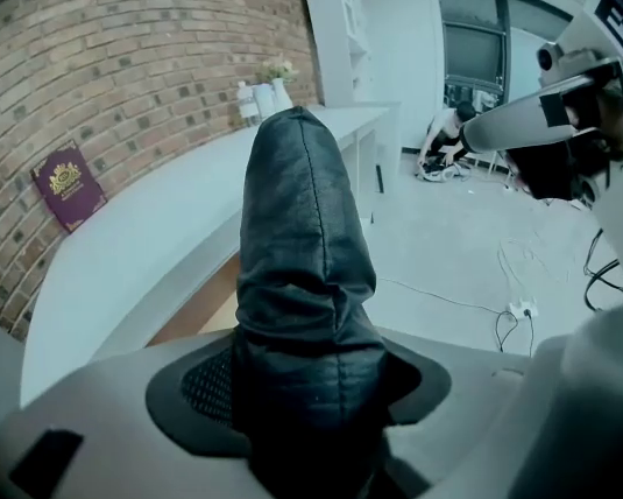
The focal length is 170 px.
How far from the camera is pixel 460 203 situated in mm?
1314

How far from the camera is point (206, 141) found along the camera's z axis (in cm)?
59.3

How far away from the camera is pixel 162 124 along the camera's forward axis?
1.367 ft

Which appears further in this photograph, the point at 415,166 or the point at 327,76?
the point at 415,166

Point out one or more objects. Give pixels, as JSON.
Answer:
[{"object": "person", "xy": [444, 140]}]

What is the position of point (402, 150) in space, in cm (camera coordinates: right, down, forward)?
(130.1, -137.5, 213.5)

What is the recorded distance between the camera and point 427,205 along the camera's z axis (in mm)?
1335

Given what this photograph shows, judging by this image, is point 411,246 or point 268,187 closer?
point 268,187

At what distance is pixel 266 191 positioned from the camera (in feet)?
0.312

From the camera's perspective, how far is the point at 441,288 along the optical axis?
845 mm

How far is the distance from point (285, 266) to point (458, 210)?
1766mm

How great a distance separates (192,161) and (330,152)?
441 millimetres

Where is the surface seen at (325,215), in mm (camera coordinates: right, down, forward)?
(7, -18, 89)

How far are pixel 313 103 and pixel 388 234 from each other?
119.1 cm

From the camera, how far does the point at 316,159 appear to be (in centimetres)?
10.0

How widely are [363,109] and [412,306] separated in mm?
1007

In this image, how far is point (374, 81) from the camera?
1.591 metres

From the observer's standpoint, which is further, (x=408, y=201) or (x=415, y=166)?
(x=415, y=166)
